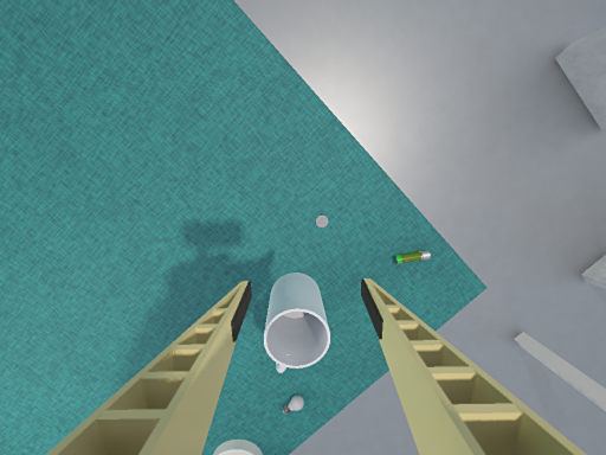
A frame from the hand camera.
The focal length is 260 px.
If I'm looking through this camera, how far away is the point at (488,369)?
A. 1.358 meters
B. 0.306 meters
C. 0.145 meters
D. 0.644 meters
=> A
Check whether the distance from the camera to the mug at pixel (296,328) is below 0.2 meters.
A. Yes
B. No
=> B
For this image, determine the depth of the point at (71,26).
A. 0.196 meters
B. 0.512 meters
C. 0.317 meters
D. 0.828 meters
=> C
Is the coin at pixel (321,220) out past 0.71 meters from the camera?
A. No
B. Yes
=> A
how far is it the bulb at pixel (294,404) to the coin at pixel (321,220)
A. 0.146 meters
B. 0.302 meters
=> B
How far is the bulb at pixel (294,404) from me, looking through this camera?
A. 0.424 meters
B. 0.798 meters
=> A
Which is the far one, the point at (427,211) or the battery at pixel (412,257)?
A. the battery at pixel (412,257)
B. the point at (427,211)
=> B
